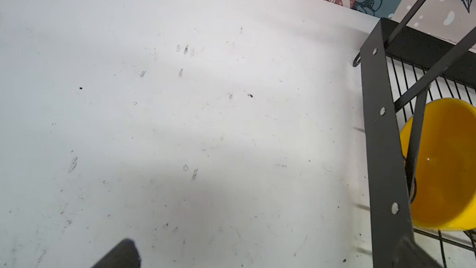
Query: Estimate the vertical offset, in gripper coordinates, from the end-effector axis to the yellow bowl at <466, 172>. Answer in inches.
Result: down by 2.7 inches
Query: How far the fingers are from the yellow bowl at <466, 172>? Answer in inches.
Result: 8.8 inches
